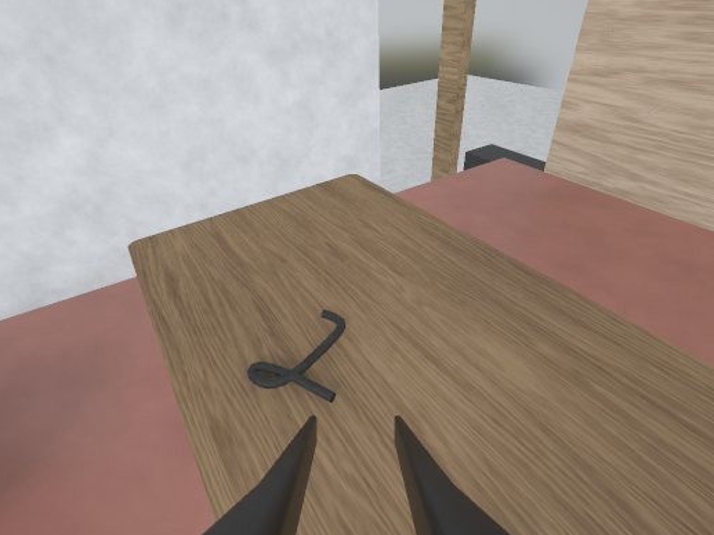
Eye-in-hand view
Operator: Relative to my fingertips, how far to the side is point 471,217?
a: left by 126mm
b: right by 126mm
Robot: b
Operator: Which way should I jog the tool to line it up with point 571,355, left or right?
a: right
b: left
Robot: a
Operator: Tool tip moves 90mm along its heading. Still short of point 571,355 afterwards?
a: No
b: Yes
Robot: b
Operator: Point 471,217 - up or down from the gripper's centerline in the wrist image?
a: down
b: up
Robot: b
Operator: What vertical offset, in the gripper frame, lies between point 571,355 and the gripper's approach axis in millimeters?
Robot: Up by 5mm
